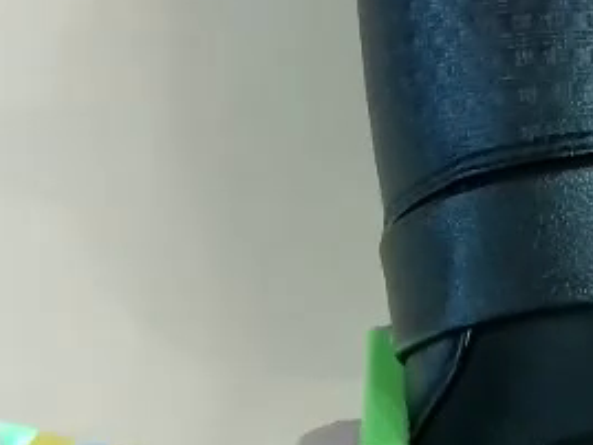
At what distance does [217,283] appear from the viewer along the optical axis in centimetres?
31.4

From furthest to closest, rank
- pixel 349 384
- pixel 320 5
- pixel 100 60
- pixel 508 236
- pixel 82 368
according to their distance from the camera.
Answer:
pixel 82 368, pixel 349 384, pixel 100 60, pixel 320 5, pixel 508 236

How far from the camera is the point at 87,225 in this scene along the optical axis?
1.058ft

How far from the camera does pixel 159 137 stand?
0.957 feet

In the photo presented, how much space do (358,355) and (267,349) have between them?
0.037 metres

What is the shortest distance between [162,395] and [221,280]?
0.248 feet

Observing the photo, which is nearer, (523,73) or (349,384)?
(523,73)

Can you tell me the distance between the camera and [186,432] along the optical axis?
0.361m

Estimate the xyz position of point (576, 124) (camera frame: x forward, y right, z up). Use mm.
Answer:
(91, 33, 12)

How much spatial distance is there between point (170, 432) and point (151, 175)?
13.2cm

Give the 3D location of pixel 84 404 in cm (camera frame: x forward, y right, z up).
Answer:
(37.5, -10.4, -8.8)

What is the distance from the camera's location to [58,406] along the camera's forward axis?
38.3 centimetres

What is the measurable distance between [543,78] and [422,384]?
0.043m

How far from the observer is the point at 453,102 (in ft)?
0.324

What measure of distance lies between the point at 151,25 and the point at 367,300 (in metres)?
0.127

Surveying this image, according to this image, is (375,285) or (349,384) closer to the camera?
(375,285)

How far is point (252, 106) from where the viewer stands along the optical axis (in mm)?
274

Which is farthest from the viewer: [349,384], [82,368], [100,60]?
[82,368]

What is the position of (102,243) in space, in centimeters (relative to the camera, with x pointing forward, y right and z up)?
(32.4, -8.0, -0.9)

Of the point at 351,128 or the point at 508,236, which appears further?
the point at 351,128

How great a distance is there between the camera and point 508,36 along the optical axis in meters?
0.094

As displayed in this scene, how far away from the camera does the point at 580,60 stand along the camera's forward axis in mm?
91

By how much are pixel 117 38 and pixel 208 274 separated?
97 millimetres
